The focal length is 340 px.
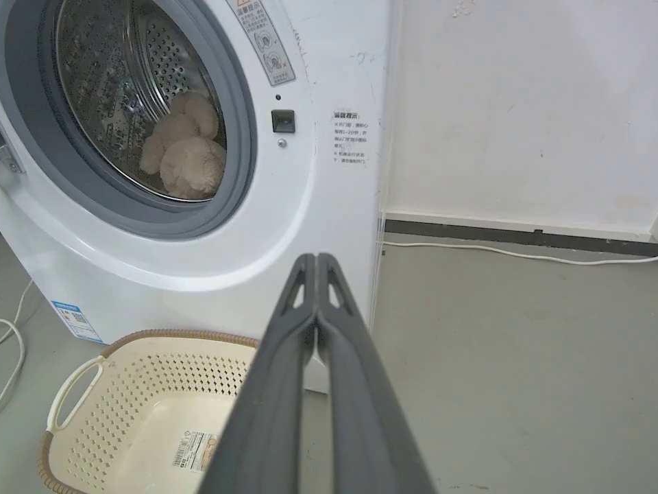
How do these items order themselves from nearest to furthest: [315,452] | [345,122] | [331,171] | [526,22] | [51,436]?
[345,122] < [331,171] < [51,436] < [315,452] < [526,22]

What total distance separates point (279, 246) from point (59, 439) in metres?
0.389

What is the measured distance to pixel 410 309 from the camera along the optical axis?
769 millimetres

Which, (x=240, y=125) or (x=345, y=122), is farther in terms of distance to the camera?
(x=240, y=125)

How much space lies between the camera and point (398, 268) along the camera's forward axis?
87.9cm

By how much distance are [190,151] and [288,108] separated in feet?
1.209

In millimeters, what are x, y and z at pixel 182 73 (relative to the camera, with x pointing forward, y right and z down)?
(671, -304, -361)

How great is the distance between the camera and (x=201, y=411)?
57.4 centimetres

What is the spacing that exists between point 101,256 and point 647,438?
0.916 meters

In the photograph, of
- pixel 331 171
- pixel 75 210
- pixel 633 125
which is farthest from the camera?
pixel 633 125

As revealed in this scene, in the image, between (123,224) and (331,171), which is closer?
(331,171)

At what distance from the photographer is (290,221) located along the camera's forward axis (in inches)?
15.37

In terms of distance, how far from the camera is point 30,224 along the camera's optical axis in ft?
1.564

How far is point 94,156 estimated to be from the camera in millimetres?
490

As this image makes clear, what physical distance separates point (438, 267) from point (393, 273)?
4.61 inches

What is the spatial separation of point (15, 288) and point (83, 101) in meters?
0.668

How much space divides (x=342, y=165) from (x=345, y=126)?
0.036 m

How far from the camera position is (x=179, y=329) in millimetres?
555

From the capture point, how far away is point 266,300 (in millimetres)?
457

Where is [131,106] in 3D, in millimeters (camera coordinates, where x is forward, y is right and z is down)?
(632, -392, -278)

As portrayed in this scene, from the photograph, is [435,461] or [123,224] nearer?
[123,224]

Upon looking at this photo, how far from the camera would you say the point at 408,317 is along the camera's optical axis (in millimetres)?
750

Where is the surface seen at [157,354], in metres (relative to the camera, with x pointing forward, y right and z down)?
(0.547, -0.288, 0.181)
